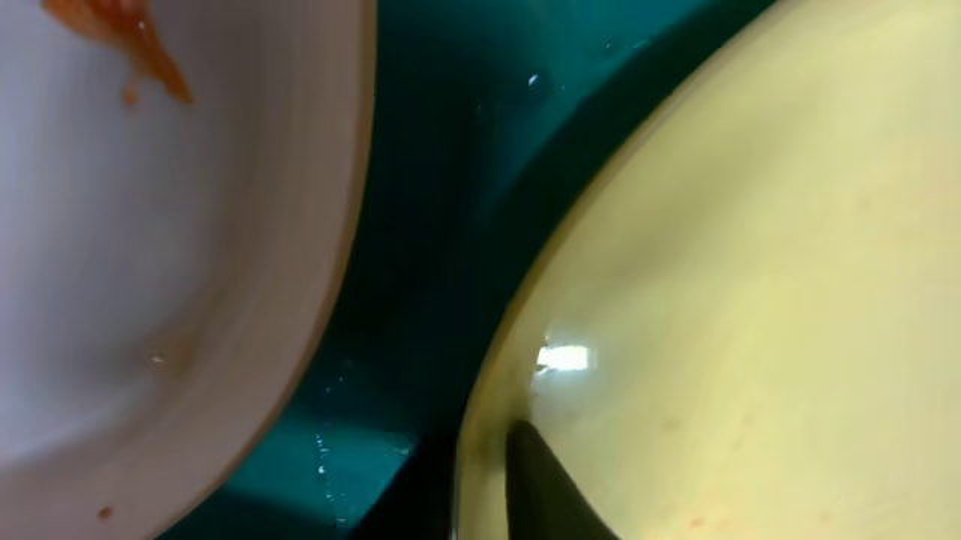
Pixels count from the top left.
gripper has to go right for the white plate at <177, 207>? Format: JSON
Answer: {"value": false}
